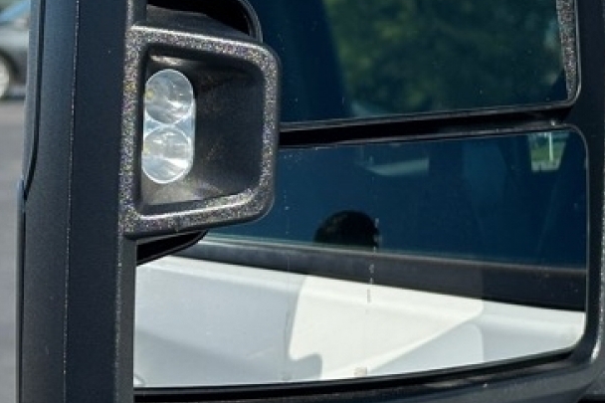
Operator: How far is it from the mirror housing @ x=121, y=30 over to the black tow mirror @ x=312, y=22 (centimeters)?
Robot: approximately 20.0cm
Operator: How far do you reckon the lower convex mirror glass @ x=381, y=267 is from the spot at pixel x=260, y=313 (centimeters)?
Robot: approximately 5.3cm
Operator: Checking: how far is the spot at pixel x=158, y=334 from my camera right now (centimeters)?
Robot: approximately 95.8cm
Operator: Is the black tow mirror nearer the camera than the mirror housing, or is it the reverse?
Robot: the mirror housing
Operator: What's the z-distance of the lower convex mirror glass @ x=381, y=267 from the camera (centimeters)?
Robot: approximately 106.6cm
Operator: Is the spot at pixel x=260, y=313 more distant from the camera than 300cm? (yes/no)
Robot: no
